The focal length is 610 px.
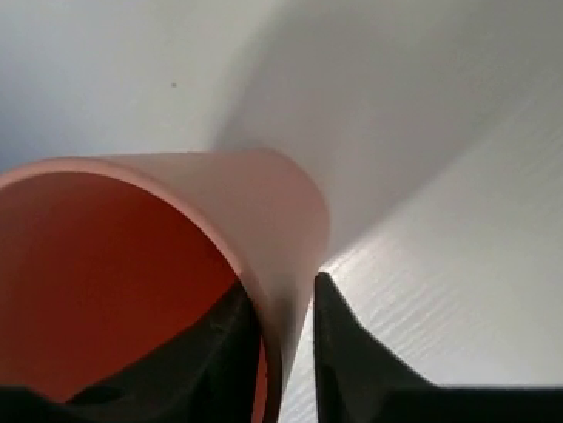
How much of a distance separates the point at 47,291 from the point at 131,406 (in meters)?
0.108

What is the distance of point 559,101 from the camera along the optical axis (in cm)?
21.4

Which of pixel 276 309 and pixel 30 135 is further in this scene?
pixel 30 135

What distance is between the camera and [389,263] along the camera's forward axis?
24.3 cm

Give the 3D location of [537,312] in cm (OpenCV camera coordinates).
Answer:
(10.0, 4.0, 23.2)

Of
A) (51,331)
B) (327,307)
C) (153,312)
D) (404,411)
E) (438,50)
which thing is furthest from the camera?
(438,50)

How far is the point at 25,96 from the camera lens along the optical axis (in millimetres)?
270

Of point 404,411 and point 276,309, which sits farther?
point 276,309

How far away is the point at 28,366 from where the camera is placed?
0.522ft

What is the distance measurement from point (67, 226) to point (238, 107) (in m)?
0.098

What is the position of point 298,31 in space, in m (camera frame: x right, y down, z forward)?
(0.007, -0.070, 0.234)

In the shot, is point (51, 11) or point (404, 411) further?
point (51, 11)

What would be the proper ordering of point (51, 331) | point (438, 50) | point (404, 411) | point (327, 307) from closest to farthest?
point (404, 411) → point (327, 307) → point (51, 331) → point (438, 50)

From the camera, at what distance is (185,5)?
0.243 m

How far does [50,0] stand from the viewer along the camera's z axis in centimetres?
25.8

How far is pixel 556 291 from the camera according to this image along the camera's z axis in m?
0.228

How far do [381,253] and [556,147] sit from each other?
0.077 meters

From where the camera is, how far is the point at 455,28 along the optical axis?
0.219m

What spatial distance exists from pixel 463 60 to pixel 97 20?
0.149m

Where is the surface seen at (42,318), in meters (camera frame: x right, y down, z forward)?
(-0.065, 0.029, 0.167)

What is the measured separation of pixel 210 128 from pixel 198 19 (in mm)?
44

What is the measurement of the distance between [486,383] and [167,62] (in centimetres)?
18.5

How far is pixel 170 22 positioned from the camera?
9.68 inches
